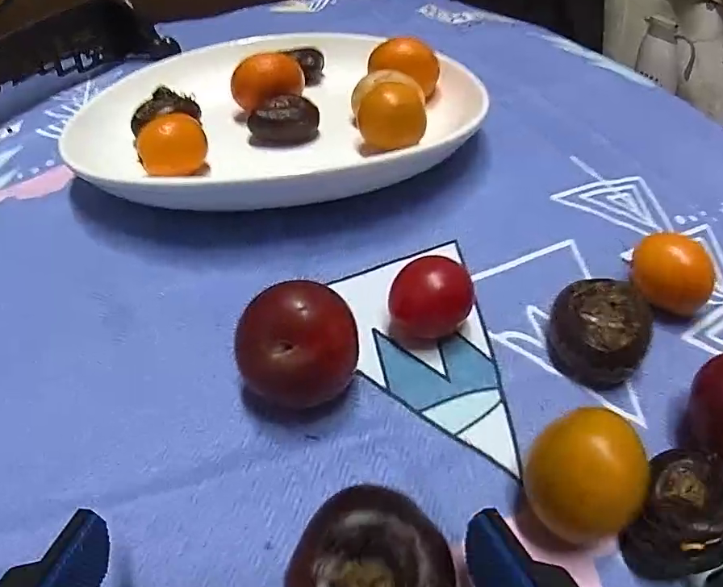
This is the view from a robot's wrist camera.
What distance separates the spot at column 290, row 390 from the camera? Use inches. Return JSON. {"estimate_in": 5.4}
What depth would a depth sensor at the camera report for the spot at column 415, row 9? Use inches. Return JSON. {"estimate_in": 22.5}
From where the camera stands, is the spot at column 216, row 256 or the spot at column 461, row 395 closer? Return JSON. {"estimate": "spot at column 461, row 395"}
If you measured from the camera, would the spot at column 614, row 502 or the spot at column 388, row 192 be closer? Return JSON. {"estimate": "spot at column 614, row 502"}
Estimate the distance from the camera to the spot at column 313, row 522. Use inches. Return JSON. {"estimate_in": 4.3}
What is the true 3D distance from the spot at column 216, row 256 to the spot at column 388, row 192? Use inches. Return JSON. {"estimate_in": 3.6}
